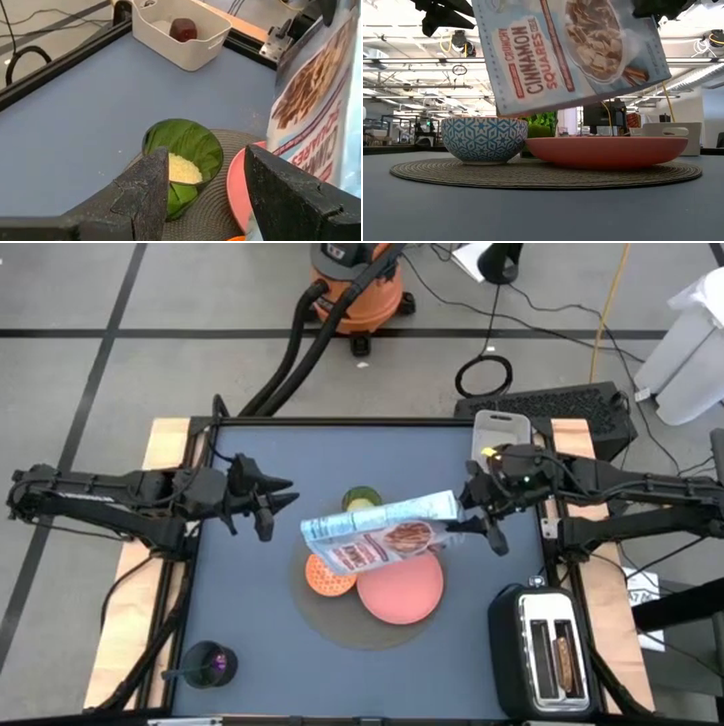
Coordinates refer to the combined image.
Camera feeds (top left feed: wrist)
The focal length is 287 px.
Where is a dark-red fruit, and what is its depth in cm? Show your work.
Position in the image: (183, 31)
Edge pixels: (170, 30), (197, 30)
Apparent span = 197 - 170 = 27 px
Actual span ≈ 6.1 cm
Distance from the camera = focal length × actual span / apparent span = 287 × 6.1 / 27 = 64.8 cm
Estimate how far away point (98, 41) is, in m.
0.594
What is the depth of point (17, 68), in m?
1.534
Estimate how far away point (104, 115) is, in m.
0.472
